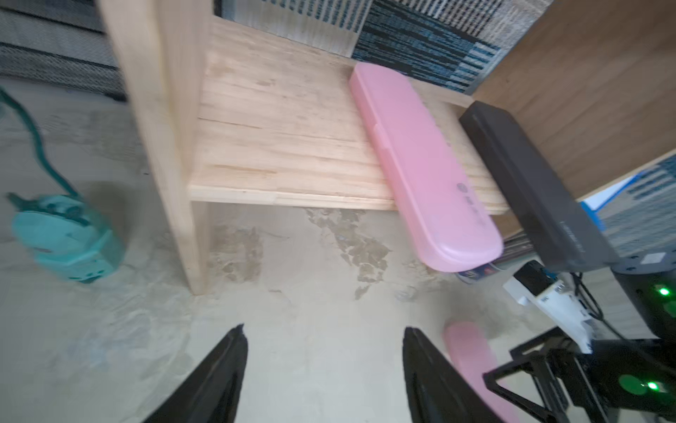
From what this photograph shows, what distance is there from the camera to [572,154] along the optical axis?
26.7 cm

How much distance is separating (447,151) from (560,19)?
0.228m

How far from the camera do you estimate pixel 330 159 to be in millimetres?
186

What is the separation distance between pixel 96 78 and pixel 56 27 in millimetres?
68

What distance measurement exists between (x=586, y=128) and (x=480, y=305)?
0.308 metres

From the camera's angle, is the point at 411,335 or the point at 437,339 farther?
the point at 437,339

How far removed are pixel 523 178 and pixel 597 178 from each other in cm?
8.6

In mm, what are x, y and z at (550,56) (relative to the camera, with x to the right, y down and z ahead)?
(272, -169, 285)

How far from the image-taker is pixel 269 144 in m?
0.172

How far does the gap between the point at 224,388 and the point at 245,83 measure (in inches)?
7.80

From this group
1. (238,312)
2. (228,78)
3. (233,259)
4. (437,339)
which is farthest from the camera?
(437,339)

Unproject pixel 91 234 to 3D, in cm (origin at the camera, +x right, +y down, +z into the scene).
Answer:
(-22.1, 2.6, 22.2)

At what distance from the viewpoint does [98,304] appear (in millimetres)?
261

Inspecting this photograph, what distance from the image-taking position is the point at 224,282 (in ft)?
1.030

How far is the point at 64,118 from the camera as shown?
36.7cm

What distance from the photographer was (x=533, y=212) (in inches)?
8.97

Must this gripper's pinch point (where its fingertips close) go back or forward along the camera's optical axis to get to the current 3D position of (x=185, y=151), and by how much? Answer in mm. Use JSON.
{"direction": "forward", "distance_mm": 26}

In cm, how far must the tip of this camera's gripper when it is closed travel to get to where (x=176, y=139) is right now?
10.3

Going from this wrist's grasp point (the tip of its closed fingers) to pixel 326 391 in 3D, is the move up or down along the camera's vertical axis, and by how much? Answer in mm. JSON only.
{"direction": "down", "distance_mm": 161}

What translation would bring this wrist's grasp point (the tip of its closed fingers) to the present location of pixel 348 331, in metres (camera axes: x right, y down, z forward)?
(0.030, 0.115, 0.237)

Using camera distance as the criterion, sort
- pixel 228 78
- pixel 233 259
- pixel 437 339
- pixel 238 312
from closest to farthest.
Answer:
pixel 228 78 → pixel 238 312 → pixel 233 259 → pixel 437 339

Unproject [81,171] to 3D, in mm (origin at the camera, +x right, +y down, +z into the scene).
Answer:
(-345, -45, 332)

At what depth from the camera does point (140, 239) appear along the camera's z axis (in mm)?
309

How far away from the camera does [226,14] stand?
35.2cm

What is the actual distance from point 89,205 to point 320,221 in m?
0.289

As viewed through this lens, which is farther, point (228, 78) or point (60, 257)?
point (60, 257)

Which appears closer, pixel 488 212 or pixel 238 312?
pixel 488 212
